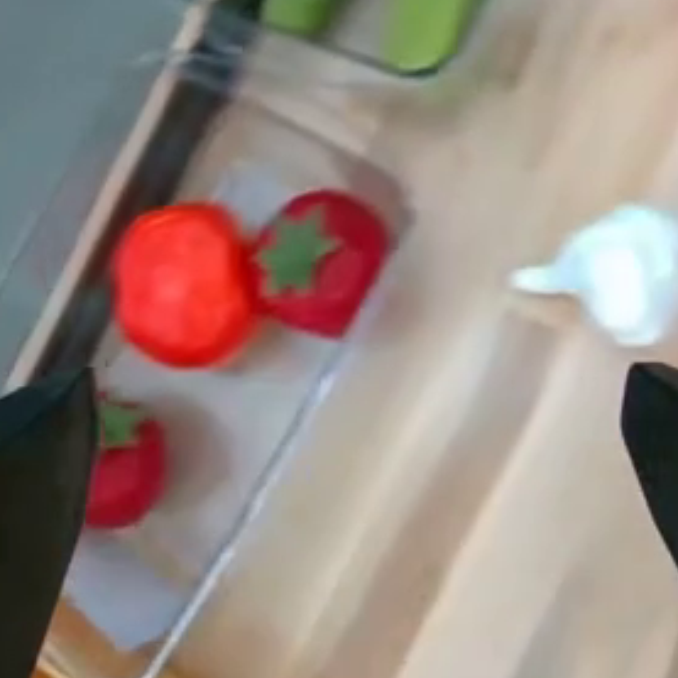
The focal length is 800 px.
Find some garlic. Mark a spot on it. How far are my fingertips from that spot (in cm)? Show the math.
Where the fingertips would meet: pixel (362, 406), depth ~ 11.0 cm
Garlic: pixel (620, 263), depth ~ 31.5 cm
Forward = object depth - fingertip depth = 31.5 - 11.0 = 20.5 cm
Right of the fingertips ~ 12.2 cm
Down from the fingertips ~ -2.1 cm
Distance = sqrt(forward**2 + right**2 + down**2) = sqrt(20.5**2 + 12.2**2 + (-2.1)**2) = 23.9 cm
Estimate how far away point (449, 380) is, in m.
0.381
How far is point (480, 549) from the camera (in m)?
0.363
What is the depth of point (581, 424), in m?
0.357
